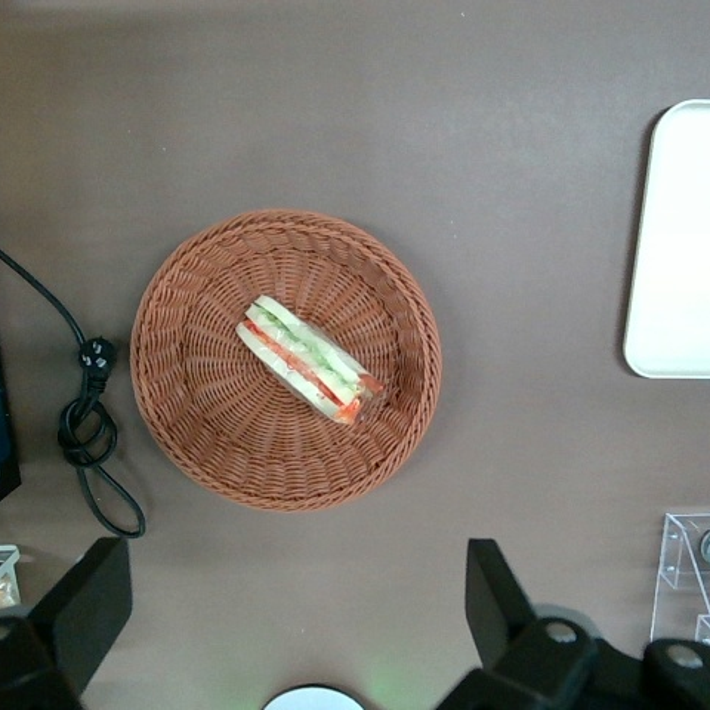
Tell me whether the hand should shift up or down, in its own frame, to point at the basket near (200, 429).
down

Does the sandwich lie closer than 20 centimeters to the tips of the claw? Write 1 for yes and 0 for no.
0

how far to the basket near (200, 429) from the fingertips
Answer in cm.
44.9

